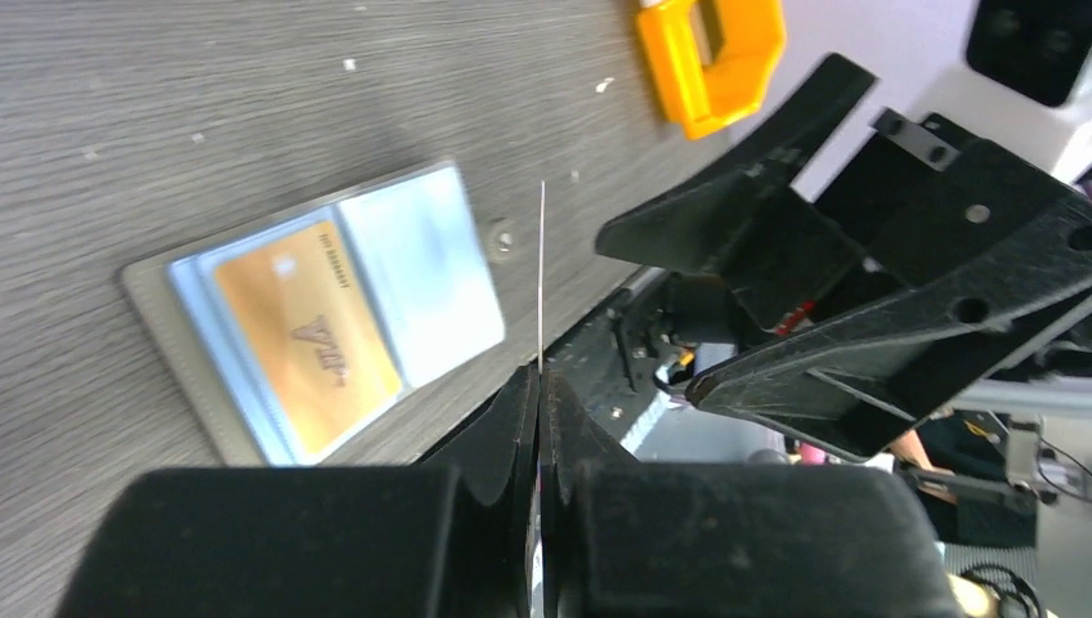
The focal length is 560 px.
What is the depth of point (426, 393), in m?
0.29
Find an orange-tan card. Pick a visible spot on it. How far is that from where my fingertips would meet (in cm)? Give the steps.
Where the fingertips would meet: at (533, 379), depth ≈ 14.9 cm
Orange-tan card: at (290, 283), depth ≈ 22.0 cm
Forward = object depth − fingertip depth = 22.0 − 14.9 = 7.1 cm
Right of the fingertips ≈ -9.8 cm
Down from the fingertips ≈ -2.9 cm
Distance = √(forward² + right² + down²) = √(7.1² + (-9.8)² + (-2.9)²) = 12.4 cm
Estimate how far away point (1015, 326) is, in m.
0.16
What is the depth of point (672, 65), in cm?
46.0
